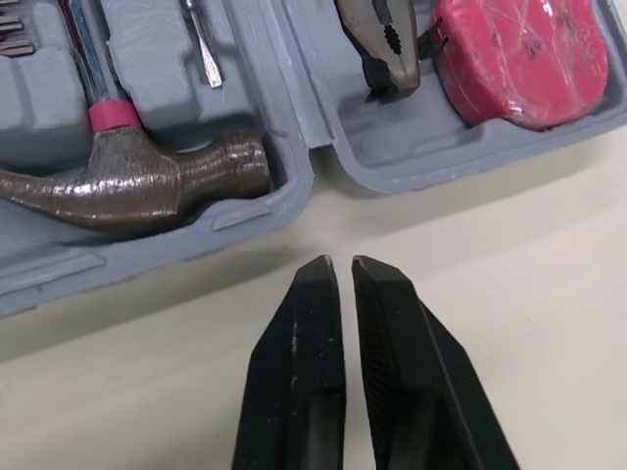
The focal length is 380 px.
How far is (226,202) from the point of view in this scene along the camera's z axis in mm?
101

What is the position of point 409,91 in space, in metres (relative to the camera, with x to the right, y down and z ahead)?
(0.031, -0.047, 0.123)

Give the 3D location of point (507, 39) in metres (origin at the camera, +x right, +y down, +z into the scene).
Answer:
(0.064, -0.065, 0.124)

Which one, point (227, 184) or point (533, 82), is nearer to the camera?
point (227, 184)

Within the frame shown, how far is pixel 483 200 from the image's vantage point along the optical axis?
14.0cm

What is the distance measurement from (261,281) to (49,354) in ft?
0.200

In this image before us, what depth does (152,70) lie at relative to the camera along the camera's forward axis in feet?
0.335

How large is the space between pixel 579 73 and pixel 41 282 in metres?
0.171

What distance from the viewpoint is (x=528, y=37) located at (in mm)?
126

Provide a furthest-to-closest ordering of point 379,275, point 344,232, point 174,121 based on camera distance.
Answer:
point 344,232 → point 174,121 → point 379,275

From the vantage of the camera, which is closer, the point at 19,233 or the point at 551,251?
the point at 19,233

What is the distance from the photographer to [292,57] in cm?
10.9

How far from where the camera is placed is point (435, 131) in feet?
0.439

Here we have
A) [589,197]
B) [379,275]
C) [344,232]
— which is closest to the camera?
[379,275]

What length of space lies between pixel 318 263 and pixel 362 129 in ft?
0.185

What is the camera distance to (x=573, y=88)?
0.416ft

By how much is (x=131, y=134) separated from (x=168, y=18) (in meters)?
0.036

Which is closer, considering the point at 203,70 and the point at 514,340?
the point at 203,70

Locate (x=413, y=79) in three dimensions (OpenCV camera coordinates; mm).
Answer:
(31, -50, 120)

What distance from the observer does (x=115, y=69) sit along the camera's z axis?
4.07 inches

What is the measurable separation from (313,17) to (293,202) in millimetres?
58

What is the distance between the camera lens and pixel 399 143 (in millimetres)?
130

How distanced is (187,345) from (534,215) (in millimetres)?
131
